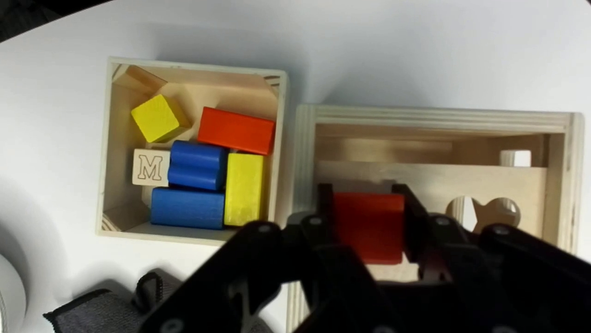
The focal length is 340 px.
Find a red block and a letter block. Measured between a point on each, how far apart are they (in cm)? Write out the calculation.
Red block: pixel (236, 130), depth ~ 27.8 cm
Letter block: pixel (151, 167), depth ~ 28.2 cm
Offset across the image ~ 7.8 cm
Depth offset = 28.2 - 27.8 = 0.4 cm
Distance = sqrt(offset across the image**2 + depth offset**2) = sqrt(7.8**2 + 0.4**2) = 7.8 cm
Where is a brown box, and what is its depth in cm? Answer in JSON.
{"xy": [193, 67], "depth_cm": 24.9}
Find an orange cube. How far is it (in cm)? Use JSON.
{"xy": [369, 229], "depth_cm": 14.3}
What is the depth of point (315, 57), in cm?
30.5
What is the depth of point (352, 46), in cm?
30.4
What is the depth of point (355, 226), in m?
0.144
